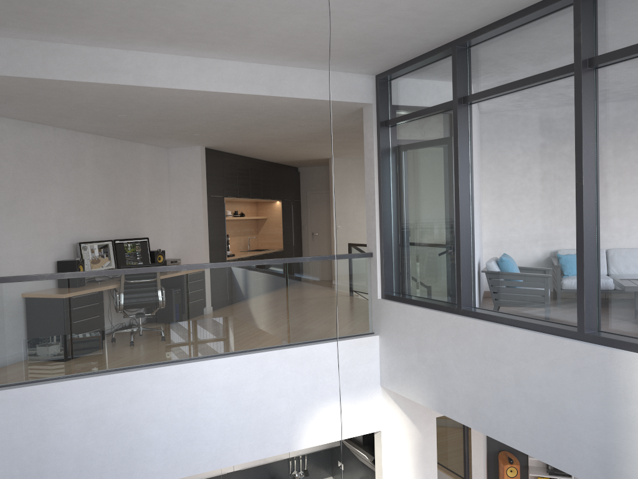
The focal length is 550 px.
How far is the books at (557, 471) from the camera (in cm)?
844.3
